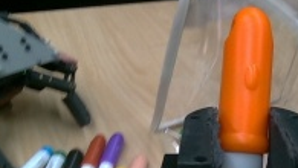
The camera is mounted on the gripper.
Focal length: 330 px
Say whether the orange-capped marker at pixel column 245, row 81 is located less than 20 cm from the camera that shot this. Reply YES or NO.
Answer:
YES
am i right that pixel column 0, row 129 is further from camera than pixel column 199, row 26
Reply YES or NO.
Answer:
YES
If I drew a straight line from pixel column 106, row 106 to the orange-capped marker at pixel column 245, row 81, how long would it be? No need to be exact.
Answer:
35 cm
is pixel column 15, row 121 nearer to camera compared to pixel column 95, row 68
Reply YES or NO.
Answer:
YES
Report the point-to-point distance between pixel column 199, row 26 and pixel column 95, row 68. No need to be exact.
Answer:
23 cm
